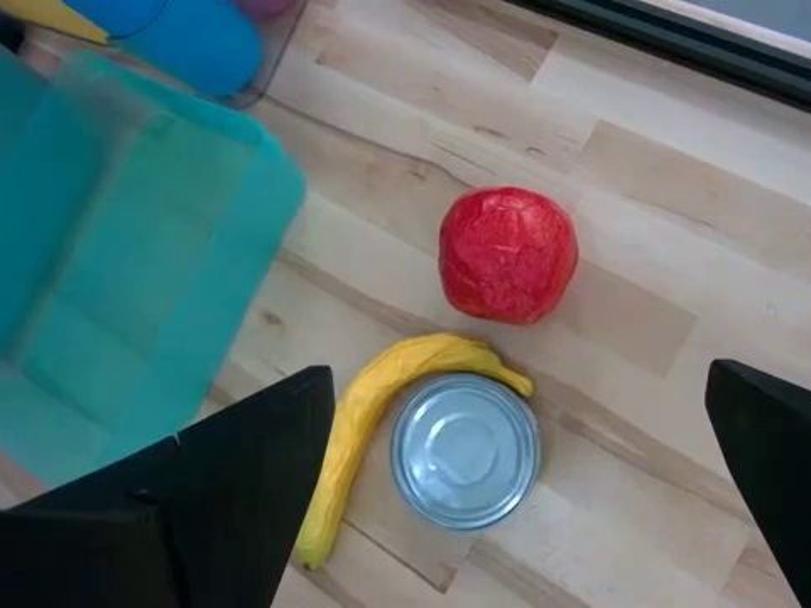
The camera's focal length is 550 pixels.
Q1. If someone wants the gripper to back off from the banana, which way, right or left, should they move it in the camera's view?
1) left 2) right
A1. 2

Q2. Which side of the red round fruit near (x=509, y=254) is the inner side, facing the banana, in the image, right or left?
1) left 2) right
A2. 1

